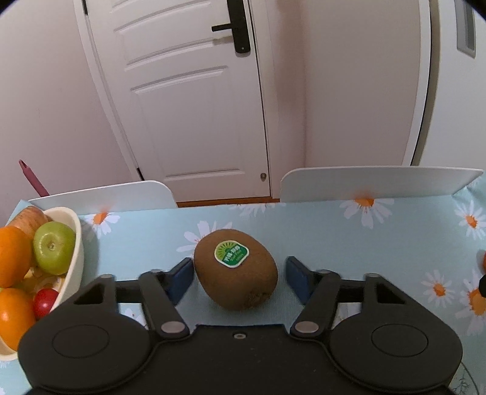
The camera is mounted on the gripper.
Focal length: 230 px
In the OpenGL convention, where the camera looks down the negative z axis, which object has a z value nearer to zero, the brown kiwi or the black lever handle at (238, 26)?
the brown kiwi

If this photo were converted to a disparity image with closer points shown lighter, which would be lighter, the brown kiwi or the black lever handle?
the brown kiwi

